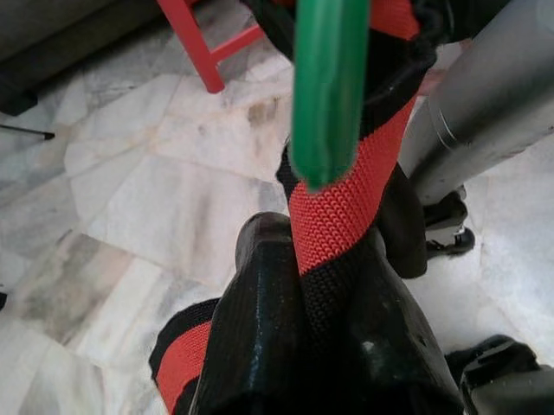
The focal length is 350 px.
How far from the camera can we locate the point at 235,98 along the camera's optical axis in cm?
113.3

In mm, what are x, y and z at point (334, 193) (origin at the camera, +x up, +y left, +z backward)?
(2, -9, -58)

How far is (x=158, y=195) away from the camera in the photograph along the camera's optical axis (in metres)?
1.072

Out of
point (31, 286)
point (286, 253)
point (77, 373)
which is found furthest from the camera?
point (31, 286)

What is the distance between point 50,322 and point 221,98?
0.860 m

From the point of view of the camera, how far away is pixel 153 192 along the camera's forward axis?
1081mm

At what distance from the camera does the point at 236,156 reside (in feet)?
3.445

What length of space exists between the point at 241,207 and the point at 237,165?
135mm

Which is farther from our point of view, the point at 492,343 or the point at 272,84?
the point at 272,84

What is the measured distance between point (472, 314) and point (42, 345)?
1129 mm

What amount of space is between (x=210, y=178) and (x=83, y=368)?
0.627 m

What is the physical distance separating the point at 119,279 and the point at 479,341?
921 millimetres

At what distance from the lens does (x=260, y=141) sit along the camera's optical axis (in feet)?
3.448

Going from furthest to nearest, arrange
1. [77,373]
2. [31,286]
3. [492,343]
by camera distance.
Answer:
1. [31,286]
2. [77,373]
3. [492,343]

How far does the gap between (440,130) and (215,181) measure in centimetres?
81.8

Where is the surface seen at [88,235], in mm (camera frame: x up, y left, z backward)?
(-93, 601, -1089)

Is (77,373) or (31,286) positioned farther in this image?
(31,286)

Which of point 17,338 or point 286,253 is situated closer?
point 286,253

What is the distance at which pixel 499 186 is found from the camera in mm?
786

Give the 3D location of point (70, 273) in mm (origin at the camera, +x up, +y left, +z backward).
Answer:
(-206, 639, -1055)

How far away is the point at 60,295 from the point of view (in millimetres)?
1039

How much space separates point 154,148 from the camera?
3.757 ft

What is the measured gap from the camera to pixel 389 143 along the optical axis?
64 millimetres
